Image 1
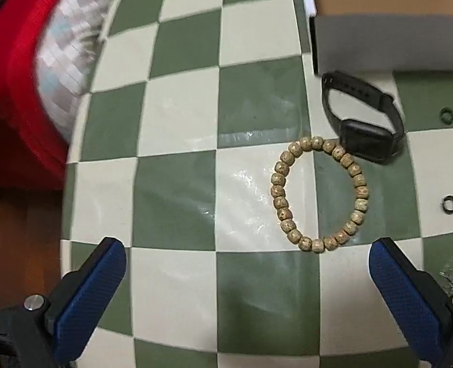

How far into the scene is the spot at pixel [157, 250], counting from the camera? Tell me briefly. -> Approximately 0.235 m.
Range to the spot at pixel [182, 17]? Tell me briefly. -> The spot at pixel [182, 17] sits about 0.287 m away.
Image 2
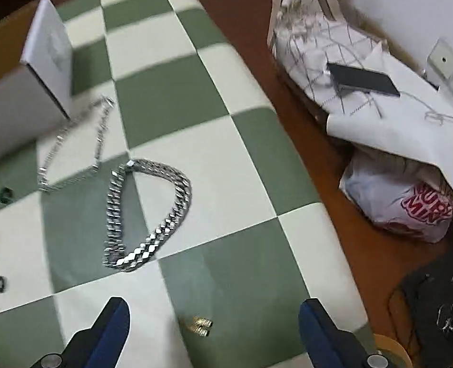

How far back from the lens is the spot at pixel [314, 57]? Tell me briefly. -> I'd say 0.567 m.
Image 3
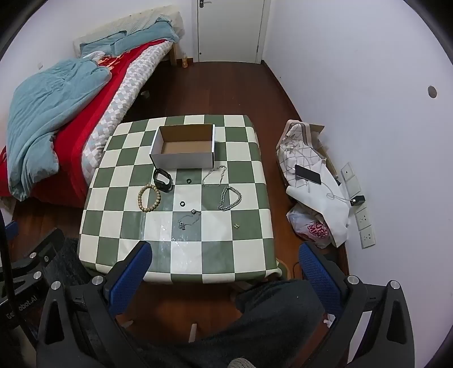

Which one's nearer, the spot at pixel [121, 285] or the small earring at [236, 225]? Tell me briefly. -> That would be the spot at pixel [121, 285].
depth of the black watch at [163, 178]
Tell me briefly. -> Its depth is about 0.498 m.
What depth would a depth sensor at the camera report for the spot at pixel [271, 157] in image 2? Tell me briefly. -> Roughly 0.193 m from the viewpoint.
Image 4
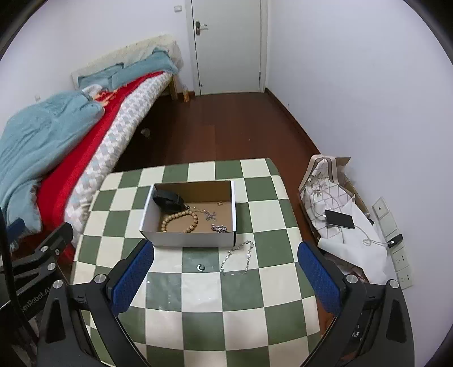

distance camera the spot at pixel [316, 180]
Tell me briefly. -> 0.745 m, roughly.
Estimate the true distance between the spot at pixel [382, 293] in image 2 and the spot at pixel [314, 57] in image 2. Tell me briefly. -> I'd say 0.532 m.
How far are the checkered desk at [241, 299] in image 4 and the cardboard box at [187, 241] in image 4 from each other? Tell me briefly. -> I get 0.153 m.
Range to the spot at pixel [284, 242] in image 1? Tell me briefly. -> 0.207 m from the camera.
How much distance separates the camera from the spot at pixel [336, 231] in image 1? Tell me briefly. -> 0.198 m from the camera.
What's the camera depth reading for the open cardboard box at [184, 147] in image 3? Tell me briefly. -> I'd say 0.555 m.
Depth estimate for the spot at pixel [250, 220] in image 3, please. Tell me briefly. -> Somewhere near 0.451 m.
